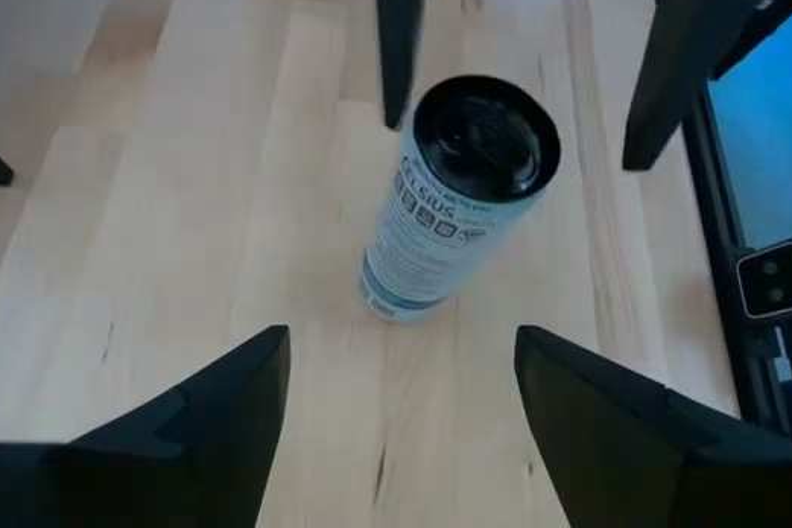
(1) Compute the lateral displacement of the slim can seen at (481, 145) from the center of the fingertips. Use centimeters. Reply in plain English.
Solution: To line the gripper up with the slim can seen at (481, 145), it needs to move 3.3 centimeters right.
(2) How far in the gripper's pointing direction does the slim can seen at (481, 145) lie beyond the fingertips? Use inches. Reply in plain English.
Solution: Along where the gripper points, the separation between its tips and the slim can seen at (481, 145) is 3.1 inches.
